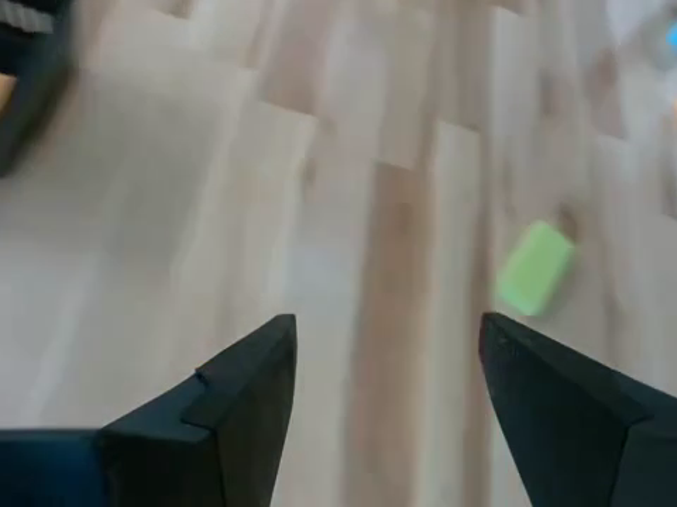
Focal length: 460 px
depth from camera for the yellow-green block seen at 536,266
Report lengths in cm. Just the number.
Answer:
30.7
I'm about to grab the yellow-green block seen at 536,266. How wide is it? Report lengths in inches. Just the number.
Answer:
1.5
